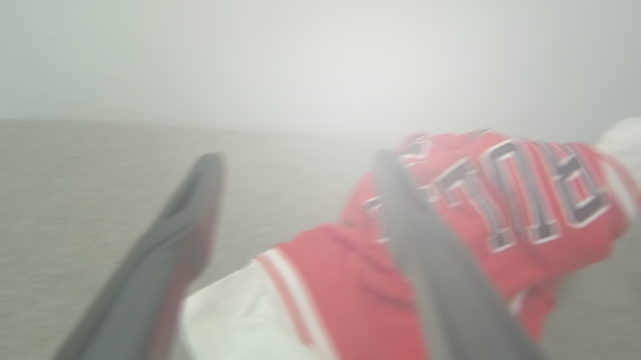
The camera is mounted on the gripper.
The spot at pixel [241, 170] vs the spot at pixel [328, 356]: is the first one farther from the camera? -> yes
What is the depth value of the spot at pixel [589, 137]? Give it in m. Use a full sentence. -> From the lens, the spot at pixel [589, 137] is about 0.700m away.
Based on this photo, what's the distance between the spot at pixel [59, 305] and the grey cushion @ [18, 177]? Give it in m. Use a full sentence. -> The direct distance between the spot at pixel [59, 305] and the grey cushion @ [18, 177] works out to 0.164m.
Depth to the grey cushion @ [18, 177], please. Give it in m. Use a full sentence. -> In camera coordinates, the grey cushion @ [18, 177] has a depth of 0.323m.
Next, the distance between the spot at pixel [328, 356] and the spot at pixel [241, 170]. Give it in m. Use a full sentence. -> The direct distance between the spot at pixel [328, 356] and the spot at pixel [241, 170] works out to 0.206m.
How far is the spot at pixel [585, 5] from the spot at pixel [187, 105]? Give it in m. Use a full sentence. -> Going straight from the spot at pixel [585, 5] to the spot at pixel [187, 105] covers 0.666m.
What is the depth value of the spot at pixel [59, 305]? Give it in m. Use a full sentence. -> The image puts the spot at pixel [59, 305] at a depth of 0.228m.
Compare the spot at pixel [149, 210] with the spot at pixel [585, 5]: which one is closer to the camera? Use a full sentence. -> Of the spot at pixel [149, 210] and the spot at pixel [585, 5], the shallower in depth is the spot at pixel [149, 210].
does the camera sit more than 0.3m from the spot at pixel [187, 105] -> yes
